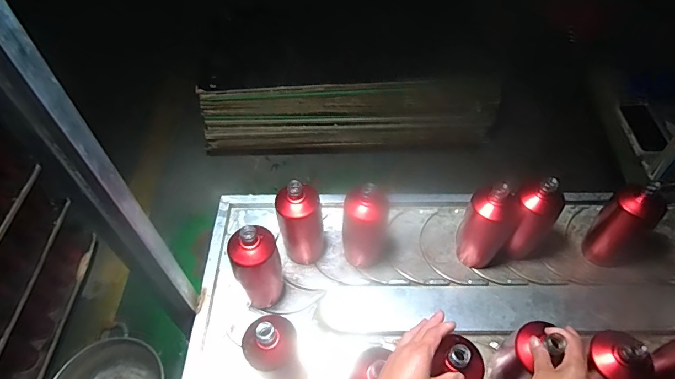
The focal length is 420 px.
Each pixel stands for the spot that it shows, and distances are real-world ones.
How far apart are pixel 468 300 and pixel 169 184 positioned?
149.4 cm

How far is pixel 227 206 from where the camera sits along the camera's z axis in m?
0.95

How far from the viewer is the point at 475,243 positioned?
32.34 inches

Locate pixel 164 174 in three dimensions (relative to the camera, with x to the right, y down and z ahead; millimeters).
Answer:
(-763, -67, 1869)

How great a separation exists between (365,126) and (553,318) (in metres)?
1.21

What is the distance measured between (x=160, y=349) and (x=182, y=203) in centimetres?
66.3

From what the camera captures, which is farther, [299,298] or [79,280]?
[79,280]

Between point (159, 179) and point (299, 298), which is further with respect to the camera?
point (159, 179)

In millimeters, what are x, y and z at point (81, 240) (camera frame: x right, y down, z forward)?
(-986, 196, 1636)

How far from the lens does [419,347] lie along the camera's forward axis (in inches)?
18.98

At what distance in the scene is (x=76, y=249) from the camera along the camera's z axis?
60.73 inches

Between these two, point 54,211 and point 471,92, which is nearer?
point 54,211

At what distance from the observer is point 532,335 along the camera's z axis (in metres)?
0.58

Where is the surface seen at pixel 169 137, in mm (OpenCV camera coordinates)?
(-723, -222, 1830)

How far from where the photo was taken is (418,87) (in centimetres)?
173.1

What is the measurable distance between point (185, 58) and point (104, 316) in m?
1.01

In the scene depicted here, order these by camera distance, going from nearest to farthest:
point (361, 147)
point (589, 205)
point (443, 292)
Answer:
1. point (443, 292)
2. point (589, 205)
3. point (361, 147)

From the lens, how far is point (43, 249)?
129.2 centimetres

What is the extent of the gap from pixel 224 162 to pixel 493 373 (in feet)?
5.07

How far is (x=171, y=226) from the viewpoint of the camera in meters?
1.90

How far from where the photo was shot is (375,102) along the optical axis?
5.745ft

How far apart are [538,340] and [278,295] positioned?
0.45 m

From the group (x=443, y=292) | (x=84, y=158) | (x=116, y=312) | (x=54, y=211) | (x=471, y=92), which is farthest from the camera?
(x=471, y=92)
